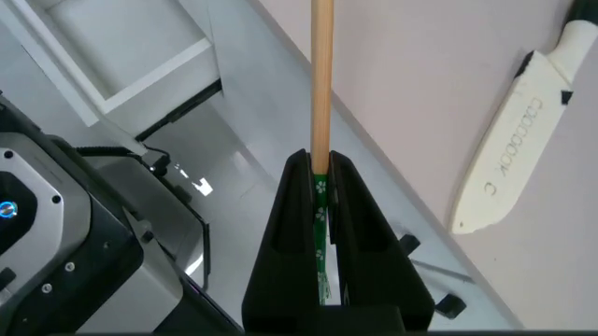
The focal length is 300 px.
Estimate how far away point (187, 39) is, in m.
0.599
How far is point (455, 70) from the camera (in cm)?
21.2
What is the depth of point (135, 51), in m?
0.589
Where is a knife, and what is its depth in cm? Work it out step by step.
Location: (519, 148)
Opposite edges: (501, 104), (553, 131)
Size in the image = √((553 − 501)² + (131 − 104)²) = 59 px
Actual size ≈ 3.9 cm
Depth = focal length × actual size / size in the image = 300 × 3.9 / 59 = 19.8 cm
